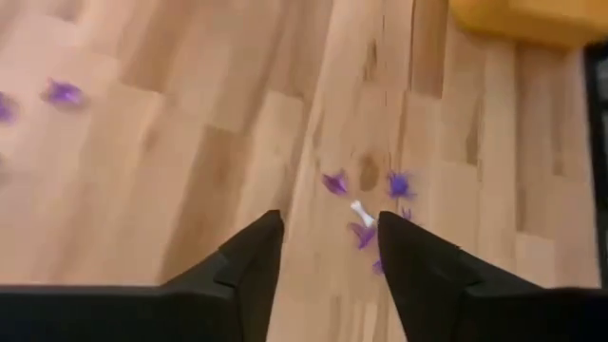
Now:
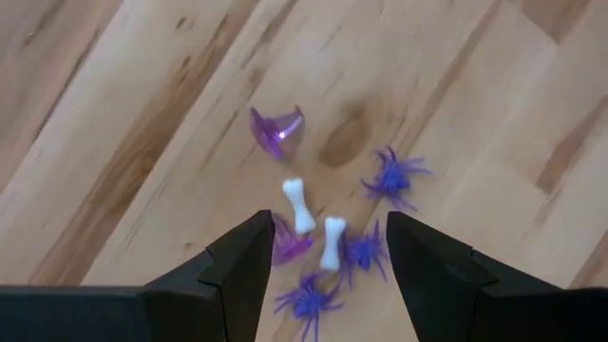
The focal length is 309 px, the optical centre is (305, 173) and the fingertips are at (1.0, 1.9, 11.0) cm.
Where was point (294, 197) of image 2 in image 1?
[359, 210]
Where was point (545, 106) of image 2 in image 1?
[450, 127]
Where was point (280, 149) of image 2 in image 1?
[342, 190]
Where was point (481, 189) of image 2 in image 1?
[443, 175]
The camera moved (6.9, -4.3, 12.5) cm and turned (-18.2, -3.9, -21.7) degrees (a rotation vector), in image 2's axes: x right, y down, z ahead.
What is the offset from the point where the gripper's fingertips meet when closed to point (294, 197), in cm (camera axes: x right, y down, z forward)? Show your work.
Same point in image 1: (359, 210)
Lens distortion: small
With the camera's turn undone = (359, 210) rotated by (18.2, 3.9, 21.7) degrees = (382, 135)
Disparity in x = 382 - 294 = 88 px
Pixels from centre = 382 - 305 = 77 px
Depth = (focal length * move right - pixels from centre * move ahead) / disparity = (309 * 6.9 - 77 * 12.5) / 88 = (2132.1 - 962.5) / 88 = 1169.6 / 88 = 13.3 cm
Right of the camera = (x - centre x) * depth / focal length = (294 - 305) * 13.3 / 309 = -0.5 cm
Down from the camera = (y - centre y) * depth / focal length = (197 - 173) * 13.3 / 309 = 1.0 cm
Offset = (right, down, depth) - fingertips = (-0.5, 1.0, 13.3) - (1.0, 1.9, 11.0) = (-1.5, -0.9, 2.3) cm
Between the fingers? no
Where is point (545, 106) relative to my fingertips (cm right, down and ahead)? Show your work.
Same point in image 1: (450, 127)
Lens distortion: small, but the point shifts too little to triangulate reliably
Depth ~ 15.7 cm
Right of the camera ~ 12.4 cm
Down from the camera ~ -3.4 cm
Offset = (right, down, depth) - fingertips = (12.4, -3.4, 15.7) - (1.0, 1.9, 11.0) = (11.4, -5.3, 4.7) cm
Between the fingers? no
